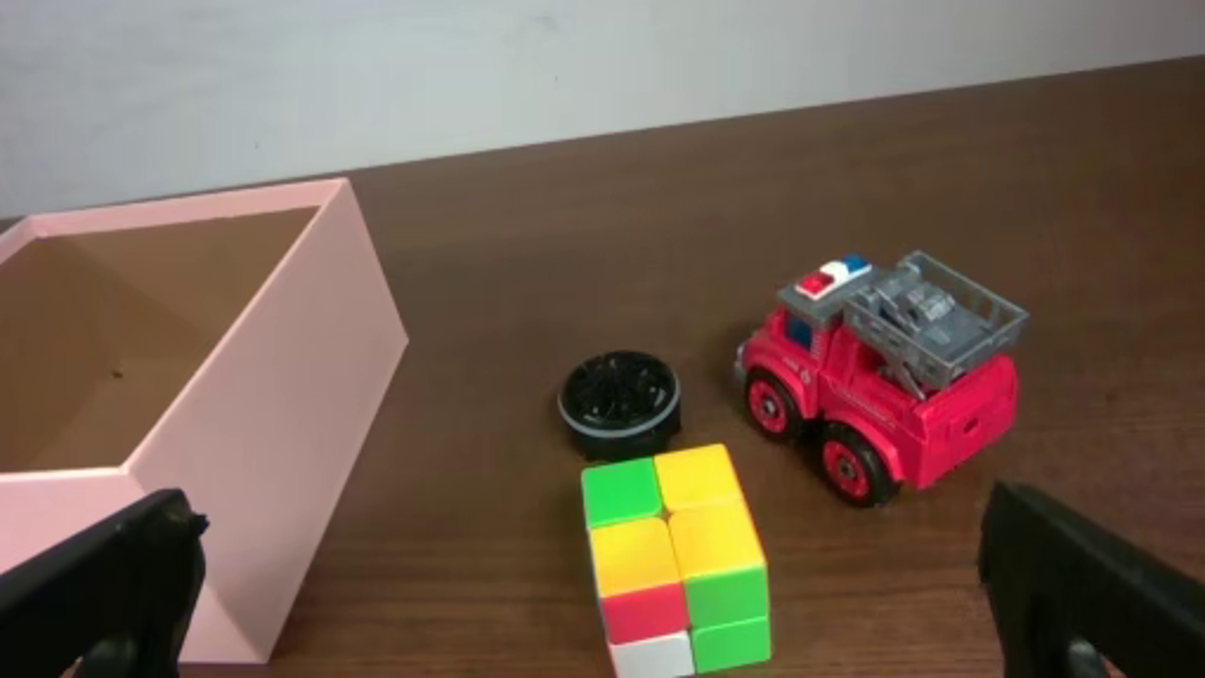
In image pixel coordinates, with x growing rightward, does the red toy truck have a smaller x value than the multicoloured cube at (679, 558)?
no

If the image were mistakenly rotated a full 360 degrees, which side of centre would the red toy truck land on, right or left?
right

